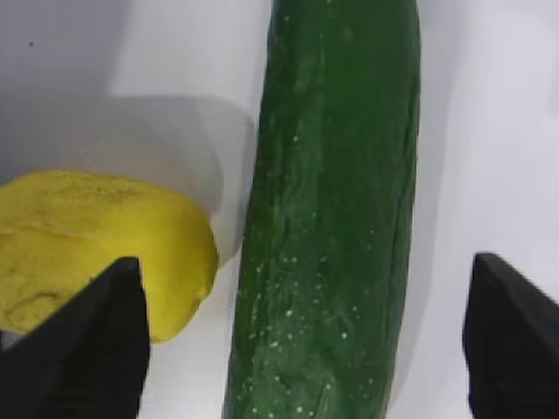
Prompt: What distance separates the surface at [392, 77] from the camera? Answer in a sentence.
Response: The camera is 14.7 cm from the surface at [392, 77].

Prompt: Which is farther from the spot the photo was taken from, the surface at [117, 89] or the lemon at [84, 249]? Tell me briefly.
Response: Looks like the surface at [117, 89].

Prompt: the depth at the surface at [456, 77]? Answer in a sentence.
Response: The depth is 17.1 cm.

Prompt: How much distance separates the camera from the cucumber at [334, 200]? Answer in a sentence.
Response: I'd say 14.7 cm.

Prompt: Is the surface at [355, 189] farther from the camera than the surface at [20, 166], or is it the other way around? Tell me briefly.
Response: Looks like the surface at [20, 166].

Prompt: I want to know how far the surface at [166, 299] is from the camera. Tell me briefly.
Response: Close to 16.3 cm.

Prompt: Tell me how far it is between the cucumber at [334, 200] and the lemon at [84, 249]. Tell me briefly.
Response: Just about 6.1 cm.

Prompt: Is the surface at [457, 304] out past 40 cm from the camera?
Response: no

